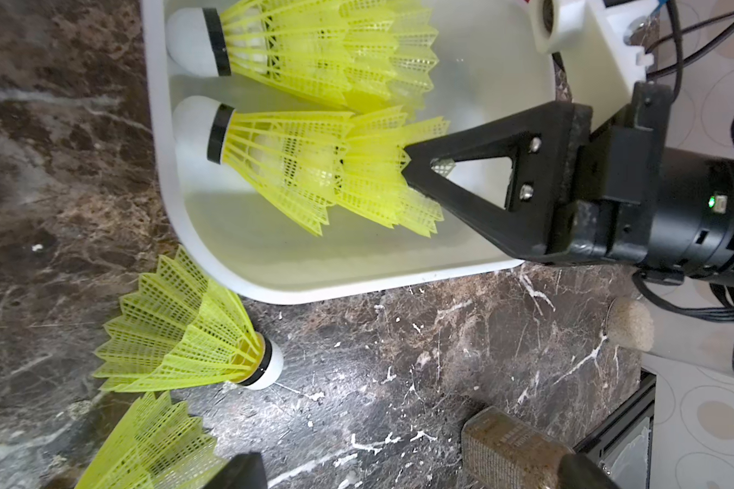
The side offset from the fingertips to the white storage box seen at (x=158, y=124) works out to 8.5 centimetres left.
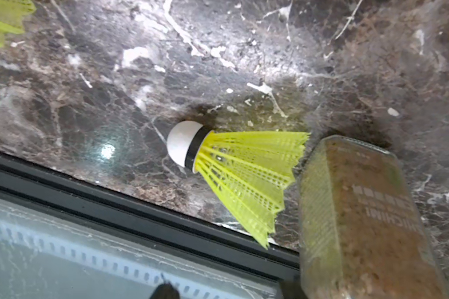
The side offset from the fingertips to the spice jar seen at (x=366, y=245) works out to 5.7 centimetres right.
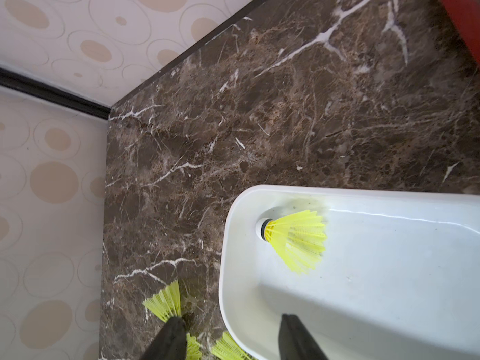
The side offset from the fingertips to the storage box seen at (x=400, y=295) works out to 15.4 centimetres right.
